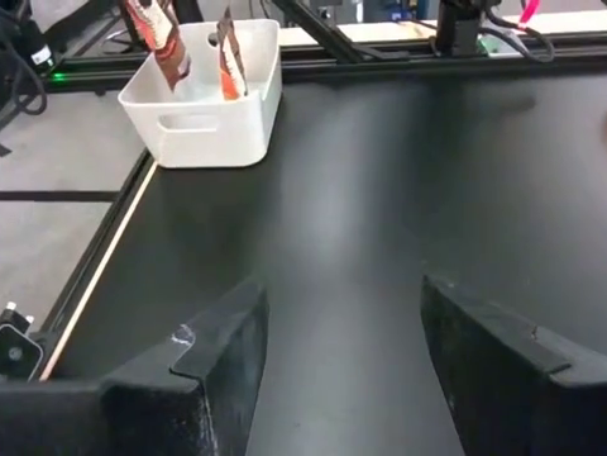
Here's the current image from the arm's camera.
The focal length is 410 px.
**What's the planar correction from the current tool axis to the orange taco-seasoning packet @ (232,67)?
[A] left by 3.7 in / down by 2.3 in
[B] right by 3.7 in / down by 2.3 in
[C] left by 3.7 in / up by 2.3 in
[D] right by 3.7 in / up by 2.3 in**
C

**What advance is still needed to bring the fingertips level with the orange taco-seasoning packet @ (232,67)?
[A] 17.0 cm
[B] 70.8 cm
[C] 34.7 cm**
C

